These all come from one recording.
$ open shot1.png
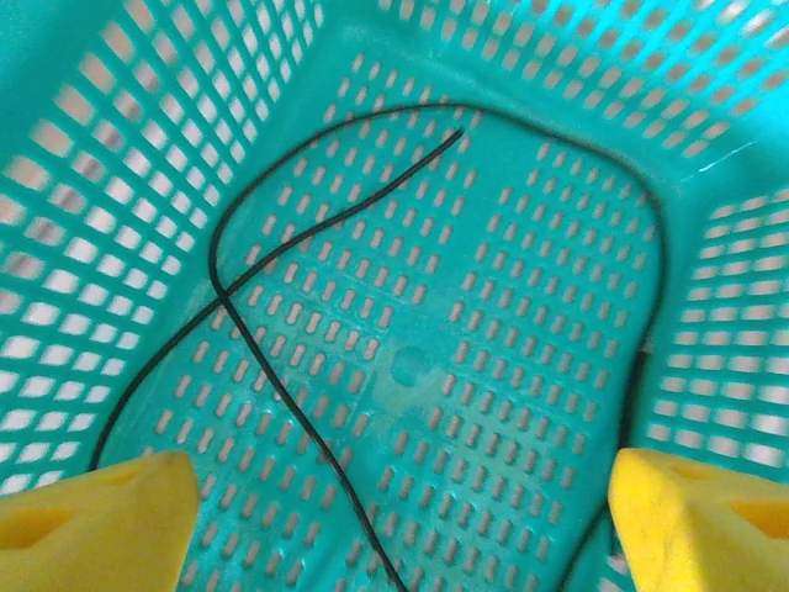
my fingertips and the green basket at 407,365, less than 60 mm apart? nope
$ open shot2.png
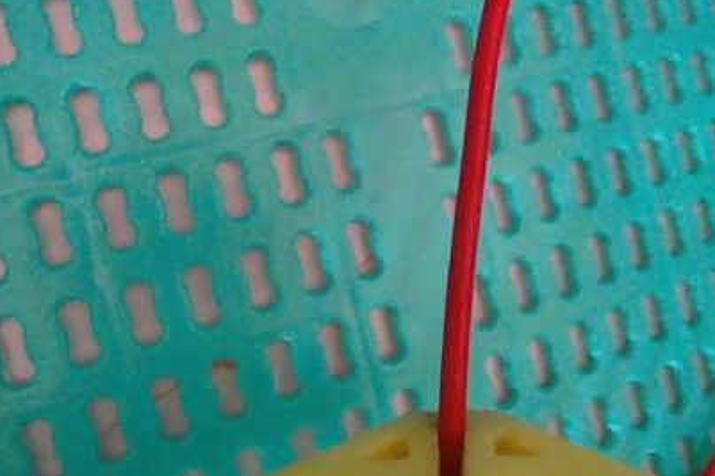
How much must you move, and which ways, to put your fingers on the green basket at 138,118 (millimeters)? From the current fingertip position, the green basket at 138,118 is reached by moving 48 mm left, 35 mm up and 32 mm forward.
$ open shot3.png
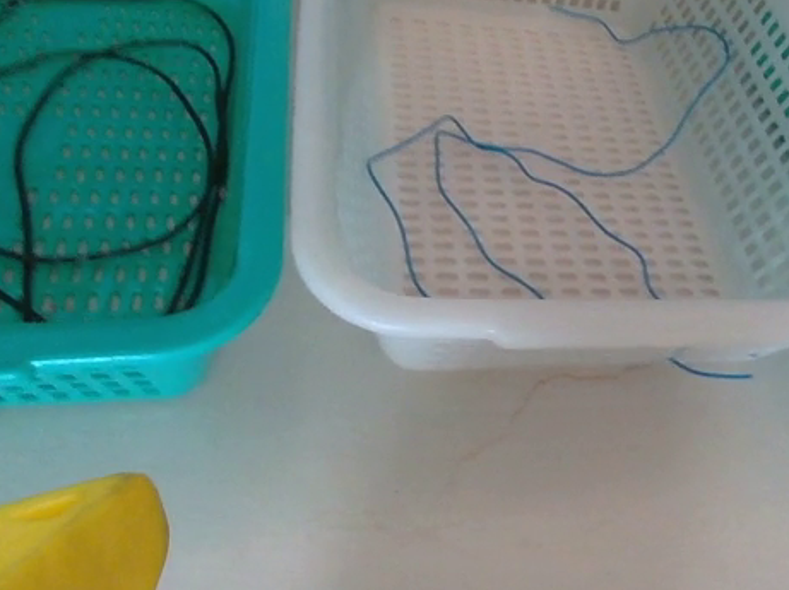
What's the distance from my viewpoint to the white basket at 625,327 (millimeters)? The camera depth at the white basket at 625,327 is 214 mm.
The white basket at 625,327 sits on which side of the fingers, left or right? The white basket at 625,327 is positioned to the gripper's right.
